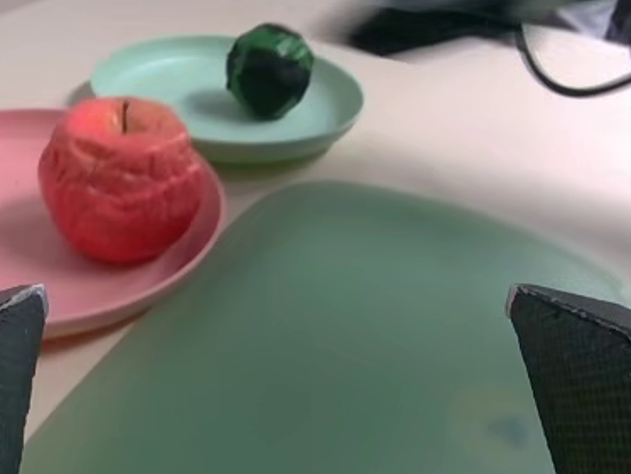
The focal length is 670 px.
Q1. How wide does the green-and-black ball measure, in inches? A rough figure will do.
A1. 2 in

